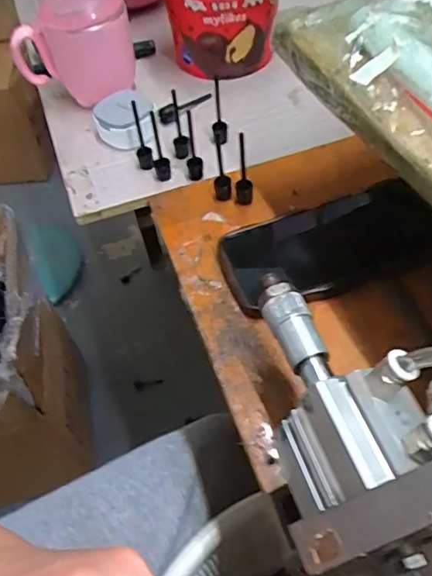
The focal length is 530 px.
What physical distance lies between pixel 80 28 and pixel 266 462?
397mm

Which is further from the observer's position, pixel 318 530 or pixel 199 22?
pixel 199 22

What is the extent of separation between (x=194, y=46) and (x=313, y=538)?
1.610 feet

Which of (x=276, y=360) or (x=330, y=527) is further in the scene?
(x=276, y=360)

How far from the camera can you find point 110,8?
481mm

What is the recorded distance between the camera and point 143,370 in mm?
1170

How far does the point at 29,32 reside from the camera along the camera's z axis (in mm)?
503

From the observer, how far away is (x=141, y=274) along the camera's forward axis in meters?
1.33

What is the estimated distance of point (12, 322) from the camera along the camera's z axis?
0.72 meters

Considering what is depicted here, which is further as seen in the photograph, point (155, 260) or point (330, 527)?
point (155, 260)

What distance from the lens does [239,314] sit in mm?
372

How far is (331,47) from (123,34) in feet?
0.81

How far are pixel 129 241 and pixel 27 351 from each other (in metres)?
0.75

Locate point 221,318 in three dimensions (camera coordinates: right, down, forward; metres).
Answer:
(0.004, 0.022, 0.370)

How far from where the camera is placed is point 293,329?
0.901 feet

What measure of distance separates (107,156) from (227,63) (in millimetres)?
162

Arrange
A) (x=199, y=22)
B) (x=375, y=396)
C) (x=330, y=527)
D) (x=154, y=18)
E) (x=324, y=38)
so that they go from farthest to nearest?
1. (x=154, y=18)
2. (x=199, y=22)
3. (x=324, y=38)
4. (x=375, y=396)
5. (x=330, y=527)

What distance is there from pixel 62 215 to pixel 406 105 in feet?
4.24

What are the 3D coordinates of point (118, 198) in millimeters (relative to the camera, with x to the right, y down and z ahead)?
(-83, -76, 457)

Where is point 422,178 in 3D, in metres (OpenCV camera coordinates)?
(0.099, -0.052, 0.256)

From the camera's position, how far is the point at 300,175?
1.505 ft

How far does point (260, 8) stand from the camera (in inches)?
19.86

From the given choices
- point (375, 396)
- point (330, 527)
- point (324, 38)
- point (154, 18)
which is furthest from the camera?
point (154, 18)
